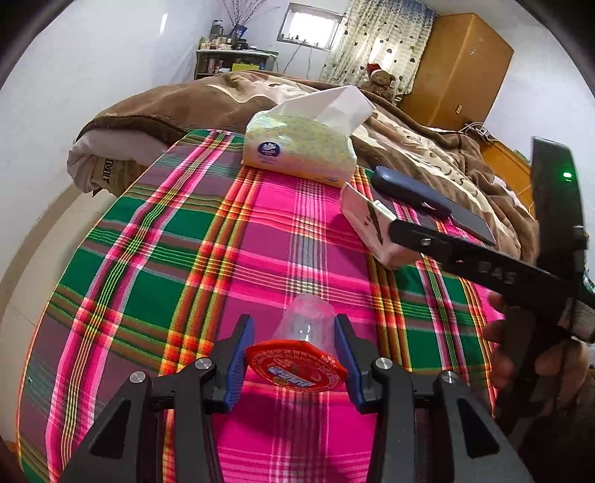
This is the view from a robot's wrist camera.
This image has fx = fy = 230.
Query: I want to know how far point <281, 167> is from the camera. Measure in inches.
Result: 9.8 inches.
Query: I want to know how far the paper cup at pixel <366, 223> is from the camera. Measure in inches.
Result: 7.7 inches.
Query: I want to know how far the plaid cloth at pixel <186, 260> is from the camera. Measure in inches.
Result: 6.1 inches.
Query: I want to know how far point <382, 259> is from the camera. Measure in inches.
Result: 7.5 inches.
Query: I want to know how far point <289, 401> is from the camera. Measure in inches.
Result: 4.5 inches.
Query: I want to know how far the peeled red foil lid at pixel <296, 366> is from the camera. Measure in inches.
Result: 3.4 inches.
